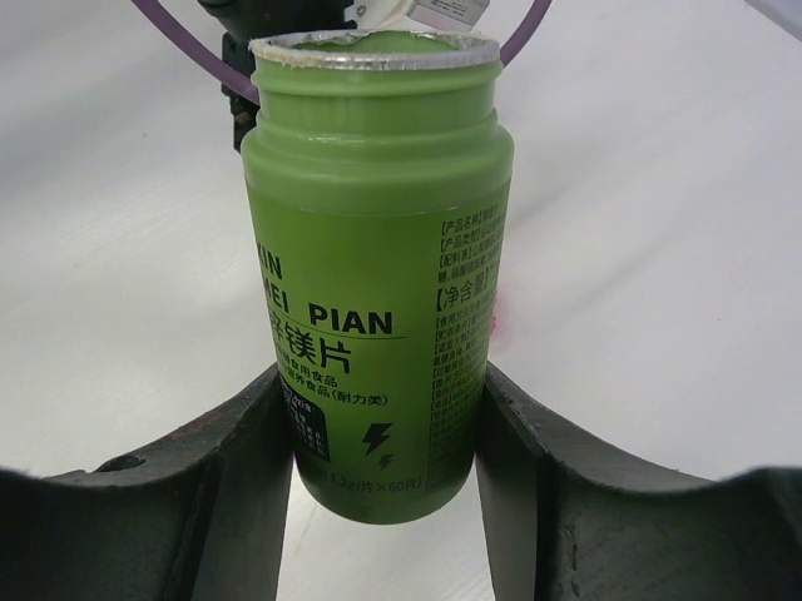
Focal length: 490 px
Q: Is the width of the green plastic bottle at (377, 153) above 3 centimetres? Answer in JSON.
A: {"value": true}
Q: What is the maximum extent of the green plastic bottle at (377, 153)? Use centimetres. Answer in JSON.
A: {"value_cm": 10.6}
